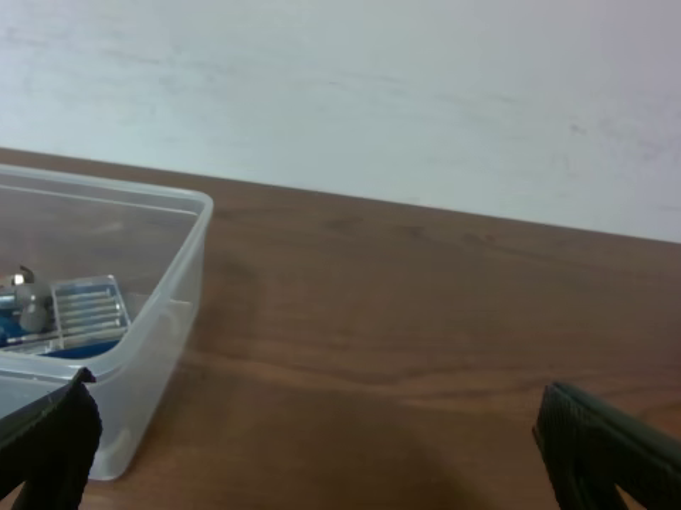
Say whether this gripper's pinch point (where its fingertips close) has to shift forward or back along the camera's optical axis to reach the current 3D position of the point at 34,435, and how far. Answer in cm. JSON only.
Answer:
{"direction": "back", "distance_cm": 2.1}

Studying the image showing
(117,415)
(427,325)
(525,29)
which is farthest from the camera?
(525,29)

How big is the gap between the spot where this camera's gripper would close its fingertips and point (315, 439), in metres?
0.209

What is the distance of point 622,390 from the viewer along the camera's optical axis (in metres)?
0.373

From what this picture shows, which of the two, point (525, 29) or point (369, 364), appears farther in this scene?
point (525, 29)

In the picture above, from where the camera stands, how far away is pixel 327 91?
536mm

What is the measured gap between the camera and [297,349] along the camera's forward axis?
0.354 metres

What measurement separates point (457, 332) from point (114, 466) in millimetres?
280

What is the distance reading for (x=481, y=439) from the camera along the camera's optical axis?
1.010 ft

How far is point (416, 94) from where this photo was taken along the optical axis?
0.537 metres

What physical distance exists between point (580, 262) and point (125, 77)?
0.581m

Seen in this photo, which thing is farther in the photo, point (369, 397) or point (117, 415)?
point (369, 397)

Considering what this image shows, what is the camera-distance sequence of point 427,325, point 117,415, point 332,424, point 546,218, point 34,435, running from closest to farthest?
point 34,435
point 117,415
point 332,424
point 427,325
point 546,218

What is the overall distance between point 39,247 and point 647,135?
0.655 metres

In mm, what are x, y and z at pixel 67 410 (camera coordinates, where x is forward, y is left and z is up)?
(84, 52, -29)

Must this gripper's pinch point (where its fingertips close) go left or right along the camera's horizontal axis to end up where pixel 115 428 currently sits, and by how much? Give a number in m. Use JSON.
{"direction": "left", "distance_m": 0.108}

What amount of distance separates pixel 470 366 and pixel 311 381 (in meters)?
0.129

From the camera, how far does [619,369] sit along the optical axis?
0.395m

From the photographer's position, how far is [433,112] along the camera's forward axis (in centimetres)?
54.7

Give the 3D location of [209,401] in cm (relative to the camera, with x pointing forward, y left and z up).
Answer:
(29.7, 8.6, -9.6)

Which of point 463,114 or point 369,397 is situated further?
point 463,114

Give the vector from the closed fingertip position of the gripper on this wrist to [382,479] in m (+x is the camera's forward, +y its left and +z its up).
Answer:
(0.176, -0.030, -0.097)

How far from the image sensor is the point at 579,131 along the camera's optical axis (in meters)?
0.558

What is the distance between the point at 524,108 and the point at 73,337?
0.515 m

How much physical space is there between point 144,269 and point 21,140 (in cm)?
36.7

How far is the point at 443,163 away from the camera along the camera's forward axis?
0.579 m

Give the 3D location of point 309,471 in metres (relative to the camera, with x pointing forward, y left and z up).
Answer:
(0.267, 0.018, -0.126)
